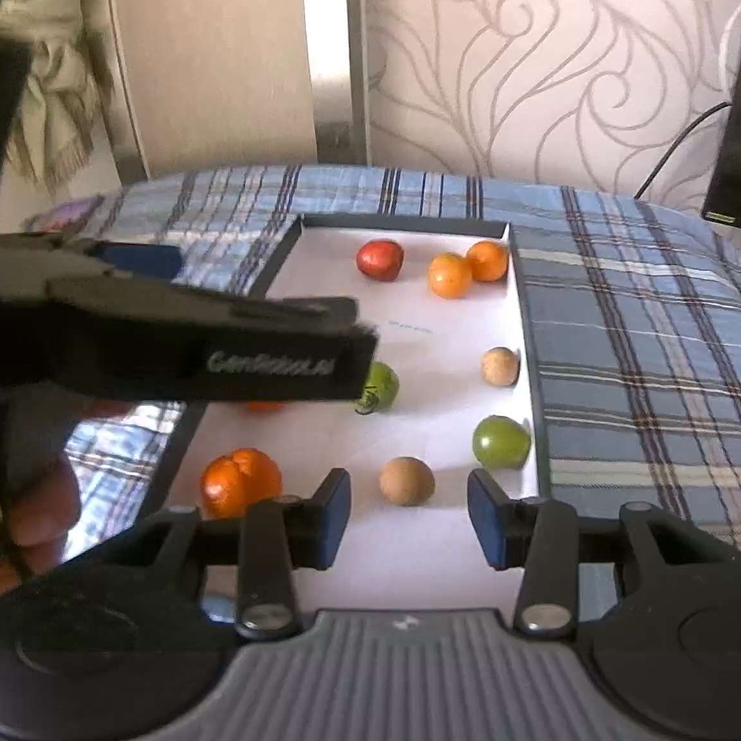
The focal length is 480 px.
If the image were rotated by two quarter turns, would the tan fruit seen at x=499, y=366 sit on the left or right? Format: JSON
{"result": "left"}
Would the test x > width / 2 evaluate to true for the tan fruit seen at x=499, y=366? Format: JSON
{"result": "yes"}
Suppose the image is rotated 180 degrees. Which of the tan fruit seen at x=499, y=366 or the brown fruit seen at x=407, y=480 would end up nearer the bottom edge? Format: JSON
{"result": "the tan fruit"}
